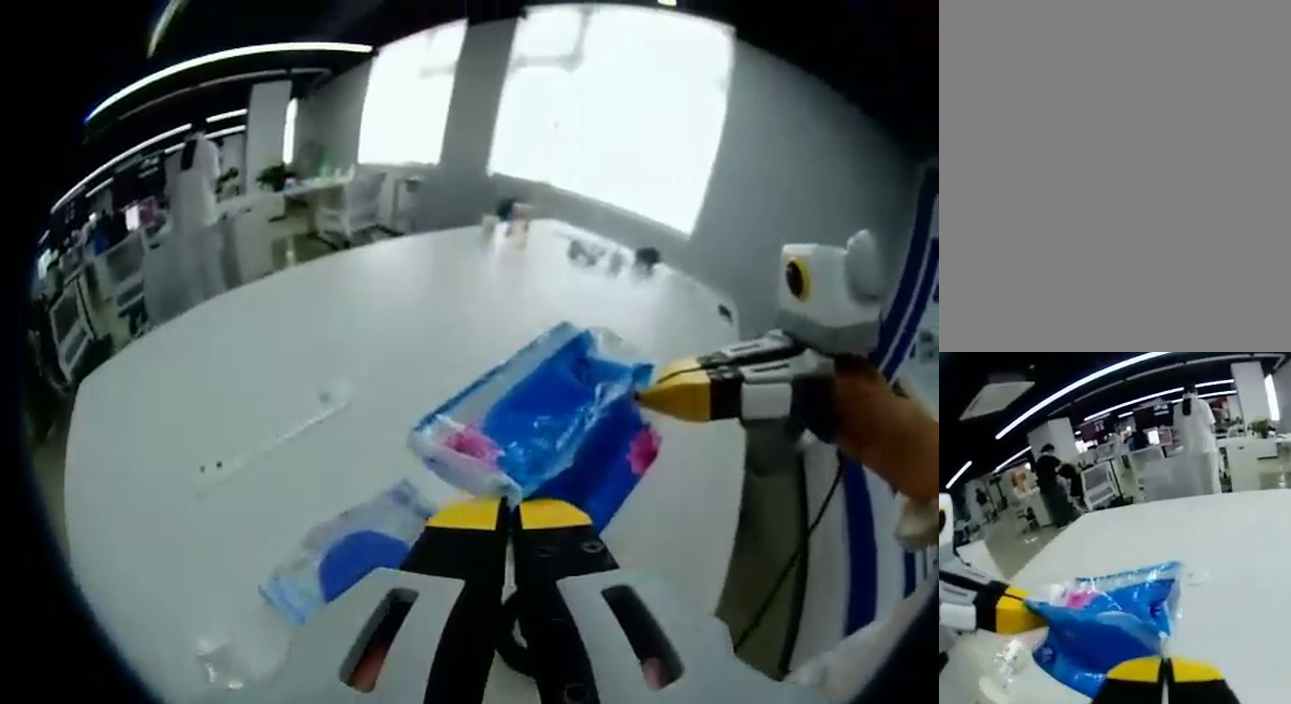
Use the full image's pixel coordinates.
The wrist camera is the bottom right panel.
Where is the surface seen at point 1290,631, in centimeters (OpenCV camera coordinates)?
(28.0, 16.5, 25.7)

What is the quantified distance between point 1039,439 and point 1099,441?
268.2cm

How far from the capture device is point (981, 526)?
5271 millimetres

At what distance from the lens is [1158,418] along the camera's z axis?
3.023 metres

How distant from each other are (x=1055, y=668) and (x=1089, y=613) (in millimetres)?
56

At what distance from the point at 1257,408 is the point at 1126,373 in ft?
9.903

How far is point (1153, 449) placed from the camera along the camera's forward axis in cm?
268.5

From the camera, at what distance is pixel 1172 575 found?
15.5 centimetres

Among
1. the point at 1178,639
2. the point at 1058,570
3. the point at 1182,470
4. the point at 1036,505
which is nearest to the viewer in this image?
the point at 1178,639

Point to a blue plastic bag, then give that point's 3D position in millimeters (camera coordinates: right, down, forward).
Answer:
(1105, 623), at (-8, 61, 138)

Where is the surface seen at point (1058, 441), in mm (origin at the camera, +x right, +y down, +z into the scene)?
(-1524, -2242, 5483)

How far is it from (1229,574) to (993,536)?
589.4cm

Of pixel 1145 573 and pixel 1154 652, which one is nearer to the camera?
pixel 1154 652

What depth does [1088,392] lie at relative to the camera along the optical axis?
4800 mm

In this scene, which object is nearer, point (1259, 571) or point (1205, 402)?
point (1259, 571)

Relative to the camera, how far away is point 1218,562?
49.9 centimetres

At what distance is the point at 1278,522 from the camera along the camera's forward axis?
1.835 ft

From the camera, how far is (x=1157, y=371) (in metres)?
4.201
